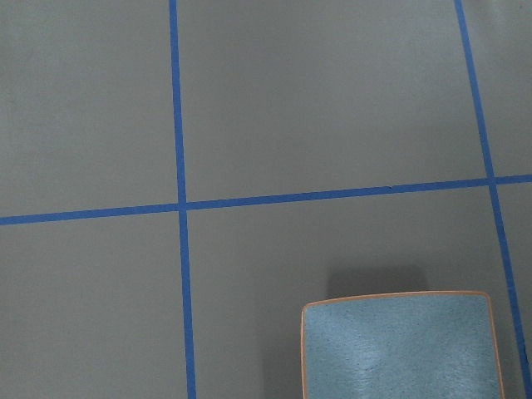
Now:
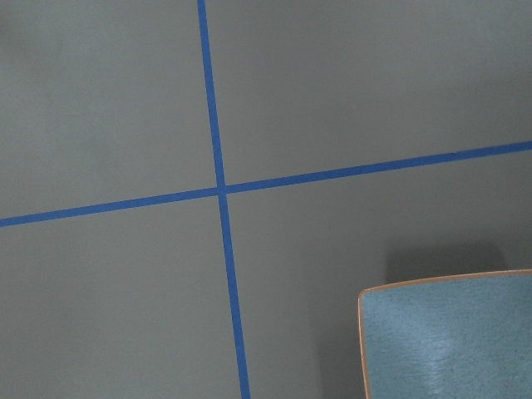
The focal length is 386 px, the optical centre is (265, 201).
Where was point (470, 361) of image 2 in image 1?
[394, 366]
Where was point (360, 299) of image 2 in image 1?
[303, 312]
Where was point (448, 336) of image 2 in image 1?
[377, 344]
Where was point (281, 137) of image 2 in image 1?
[241, 162]
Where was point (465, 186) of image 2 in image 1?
[396, 217]
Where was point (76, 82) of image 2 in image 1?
[44, 92]
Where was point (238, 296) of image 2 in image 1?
[192, 306]
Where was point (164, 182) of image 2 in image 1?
[126, 195]
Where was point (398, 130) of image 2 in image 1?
[343, 165]
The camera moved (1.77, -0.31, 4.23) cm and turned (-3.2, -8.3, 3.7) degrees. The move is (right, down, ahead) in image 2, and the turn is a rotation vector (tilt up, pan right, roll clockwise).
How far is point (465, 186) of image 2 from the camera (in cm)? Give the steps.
Match in image 1: (396, 217)
Lens distortion: small
With the camera's turn undone = (396, 217) rotated by (3.2, 8.3, -3.7) degrees = (462, 185)
Disparity in x = 462 − 465 = -3 px, too small to triangulate
Depth ≈ 41.5 cm
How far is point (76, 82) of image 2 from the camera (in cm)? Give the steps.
Match in image 1: (44, 92)
Lens distortion: small
With the camera's turn undone = (44, 92) rotated by (3.2, 8.3, -3.7) degrees = (104, 89)
Disparity in x = 104 − 76 = 28 px
Pixels from centre = 104 − 265 = -161 px
Depth = (focal length × move right − pixels from centre × move ahead) ÷ disparity = (386 × 1.77 − (-161) × 4.23) ÷ 28 = (683.22 − (-681.03)) ÷ 28 = 1364.25 ÷ 28 = 48.7 cm
